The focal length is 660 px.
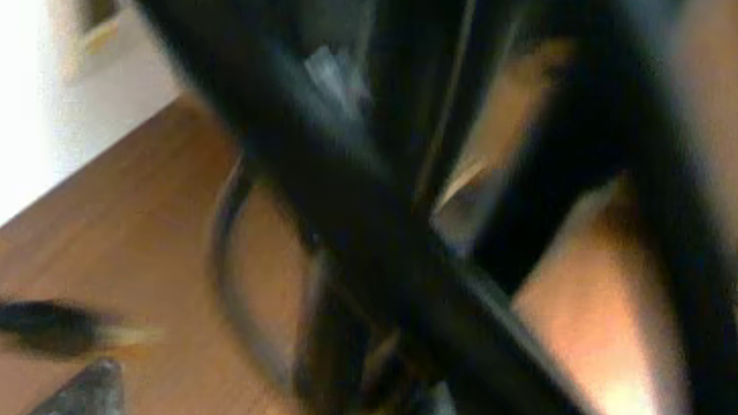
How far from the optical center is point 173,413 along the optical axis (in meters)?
0.593

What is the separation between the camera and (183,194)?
0.864m

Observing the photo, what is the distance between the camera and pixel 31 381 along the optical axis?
0.603 metres

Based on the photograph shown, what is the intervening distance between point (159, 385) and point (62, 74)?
1.409 ft

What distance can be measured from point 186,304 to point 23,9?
39.1cm

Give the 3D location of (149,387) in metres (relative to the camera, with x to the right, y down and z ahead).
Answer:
(-0.208, 0.170, 0.614)

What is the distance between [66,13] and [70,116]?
0.141 metres

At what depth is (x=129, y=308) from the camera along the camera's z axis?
692 mm

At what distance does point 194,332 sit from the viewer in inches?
26.49

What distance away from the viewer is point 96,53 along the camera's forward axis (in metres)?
0.844

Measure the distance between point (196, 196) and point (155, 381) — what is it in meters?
0.304

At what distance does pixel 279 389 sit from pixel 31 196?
43.6 cm

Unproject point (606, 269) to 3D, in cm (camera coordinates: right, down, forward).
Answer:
(27.2, 7.0, 81.4)

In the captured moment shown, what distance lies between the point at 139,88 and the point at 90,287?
0.371m

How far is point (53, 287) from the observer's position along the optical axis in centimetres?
70.3

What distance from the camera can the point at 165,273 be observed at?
0.738 m

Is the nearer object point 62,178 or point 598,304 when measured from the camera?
point 598,304

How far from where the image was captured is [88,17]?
802 millimetres

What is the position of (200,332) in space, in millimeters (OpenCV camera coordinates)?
(-175, 129, 674)
